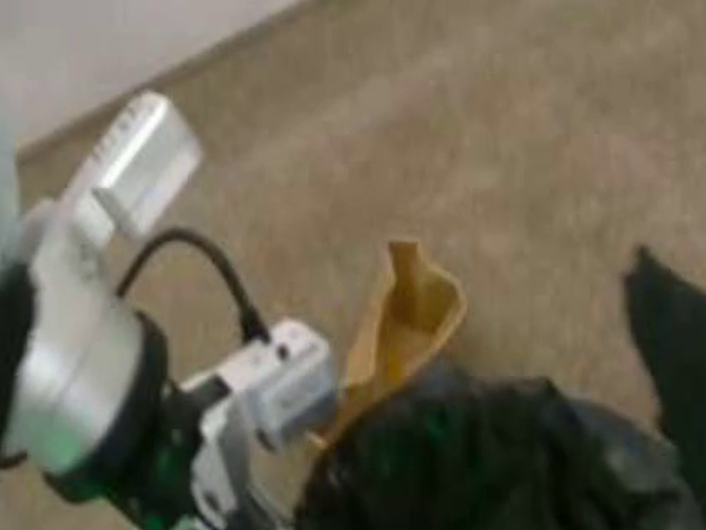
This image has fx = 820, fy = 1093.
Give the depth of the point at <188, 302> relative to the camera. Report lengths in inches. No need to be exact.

32 in.

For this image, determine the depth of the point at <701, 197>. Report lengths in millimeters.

801 mm.

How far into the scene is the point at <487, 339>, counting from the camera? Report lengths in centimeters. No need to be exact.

74 cm.

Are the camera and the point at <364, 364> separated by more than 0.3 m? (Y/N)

Y.

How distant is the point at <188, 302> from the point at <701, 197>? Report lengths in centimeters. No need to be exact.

49 cm.

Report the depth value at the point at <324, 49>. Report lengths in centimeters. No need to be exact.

99 cm.

